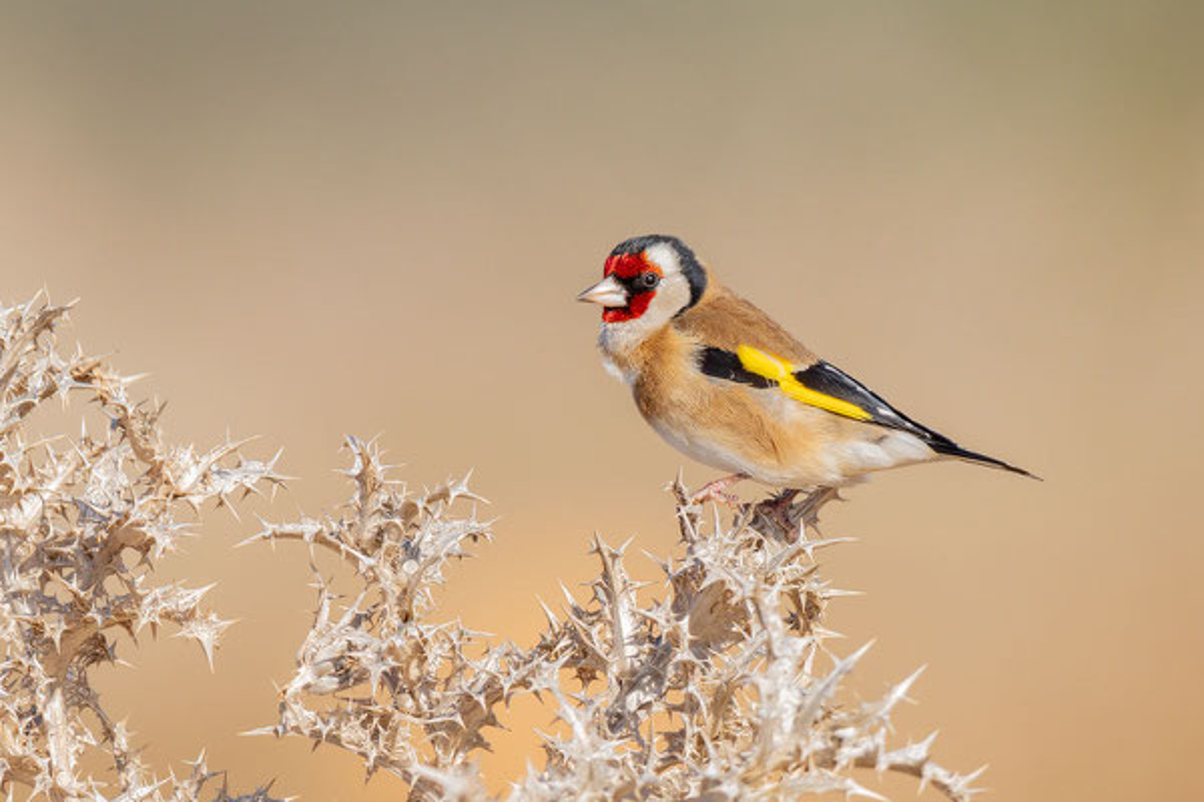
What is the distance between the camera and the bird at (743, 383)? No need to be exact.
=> 535 mm
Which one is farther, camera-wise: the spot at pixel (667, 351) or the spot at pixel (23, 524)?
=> the spot at pixel (667, 351)
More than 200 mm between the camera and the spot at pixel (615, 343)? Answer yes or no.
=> yes
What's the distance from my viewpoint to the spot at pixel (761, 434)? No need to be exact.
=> 528 mm
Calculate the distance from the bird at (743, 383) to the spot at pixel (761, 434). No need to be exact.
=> 15 mm
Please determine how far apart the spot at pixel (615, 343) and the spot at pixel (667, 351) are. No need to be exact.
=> 17 mm
